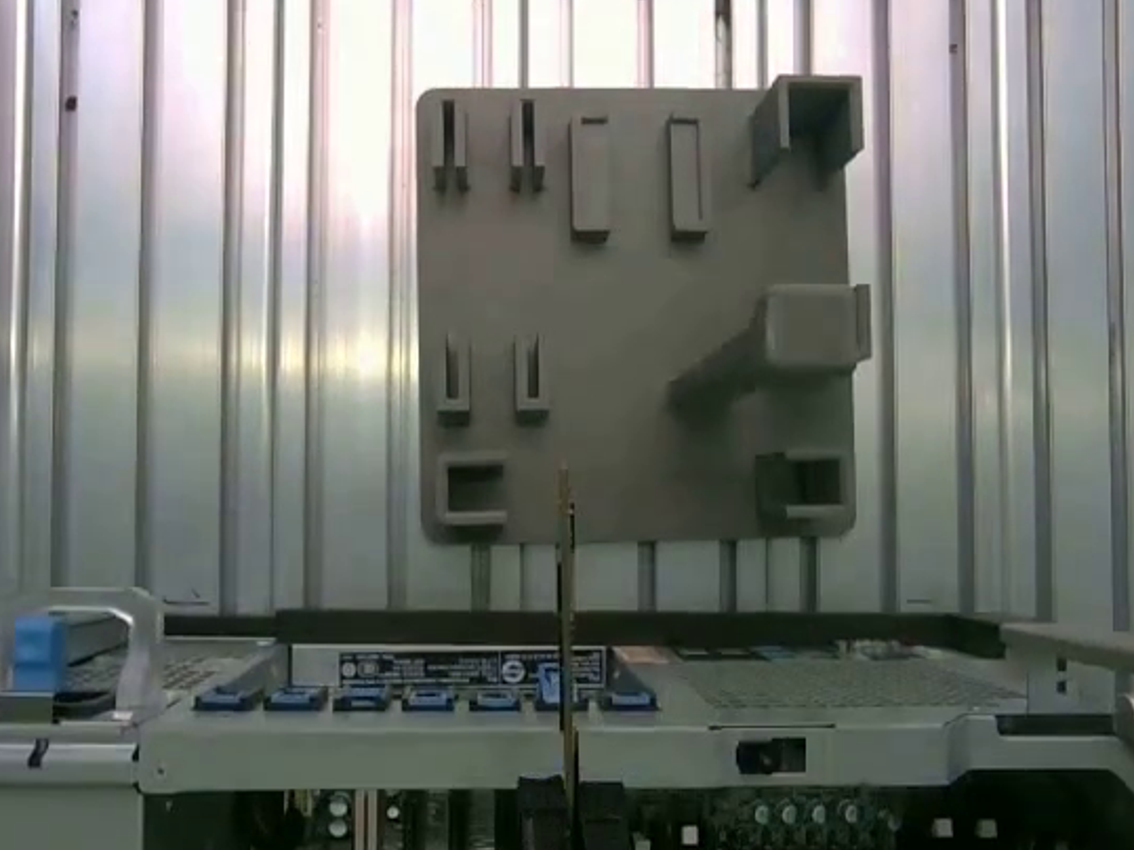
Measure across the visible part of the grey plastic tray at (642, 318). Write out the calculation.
True size ≈ 21.4 cm
Edge pixels: (639, 92), (648, 540)
Size in pixels = √((648 - 639)² + (540 - 92)²) = 448 px
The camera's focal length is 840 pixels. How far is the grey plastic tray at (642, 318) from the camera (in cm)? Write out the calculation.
Depth = focal length · true size / size in pixels = 840 · 21.4 / 448 = 40.1 cm
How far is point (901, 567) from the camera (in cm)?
40.4
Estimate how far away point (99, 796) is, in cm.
22.5
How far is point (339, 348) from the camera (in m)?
0.397
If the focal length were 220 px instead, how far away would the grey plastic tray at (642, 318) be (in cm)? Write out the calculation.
Depth = focal length · true size / size in pixels = 220 · 21.4 / 448 = 10.5 cm
